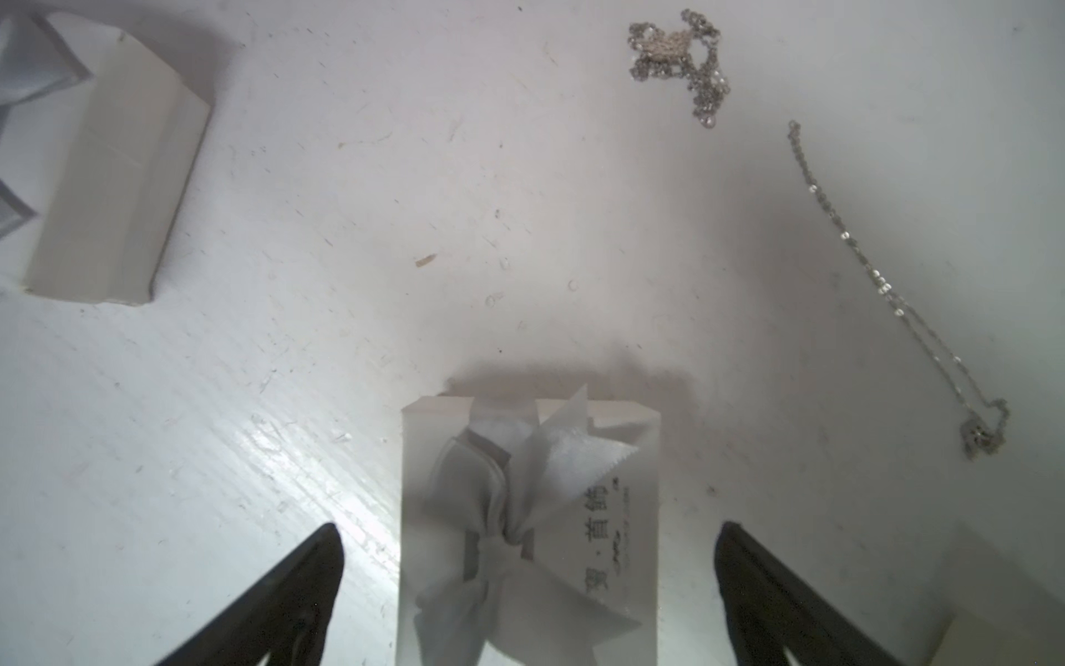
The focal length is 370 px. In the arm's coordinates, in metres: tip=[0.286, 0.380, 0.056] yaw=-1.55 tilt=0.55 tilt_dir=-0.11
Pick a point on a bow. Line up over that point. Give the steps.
Bow: at (467, 487)
Going straight down, the gripper lands at: (530, 532)
Gap right in the picture ≈ -0.017 m
Gap up in the picture ≈ 0.011 m
Picture right, in the arm's axes = (cos(yaw), sin(yaw)) = (cos(-1.55), sin(-1.55)) = (0.021, -1.000)
Picture up, in the arm's axes = (-sin(yaw), cos(yaw)) = (1.000, 0.021)
Move = gap right × picture right + gap up × picture up = -0.017 × (0.021, -1.000) + 0.011 × (1.000, 0.021) = (0.011, 0.017) m
Target = tip + move = (0.286, 0.380) + (0.011, 0.017) = (0.297, 0.397) m
Length of the move = √(0.011² + 0.017²) = 0.02025 m
Lined up before the move (within 0.02 m)? 0.02025 ≥ 0.02, so no
